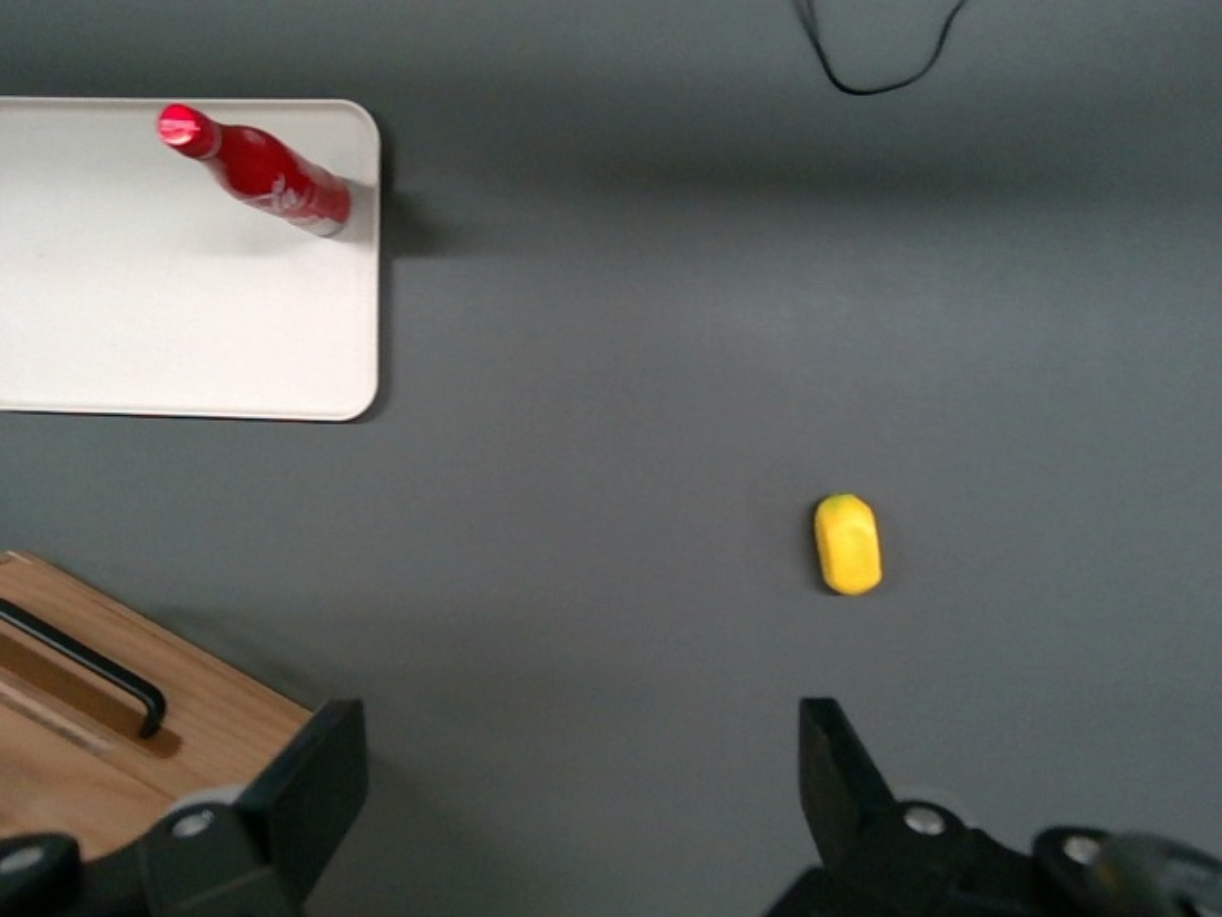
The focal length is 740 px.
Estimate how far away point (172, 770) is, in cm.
51.2
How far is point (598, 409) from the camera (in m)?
0.618
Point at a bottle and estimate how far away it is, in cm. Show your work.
Position in the image: (243, 157)
Endpoints: (234, 197), (272, 137)
Span in the image = √((272 − 234)² + (197 − 137)²) = 71 px
Actual span ≈ 4.8 cm
Depth = focal length × actual span ÷ span in the image = 740 × 4.8 ÷ 71 = 50.0 cm
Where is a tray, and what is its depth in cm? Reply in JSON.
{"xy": [159, 297], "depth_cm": 63.5}
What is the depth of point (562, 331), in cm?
61.5
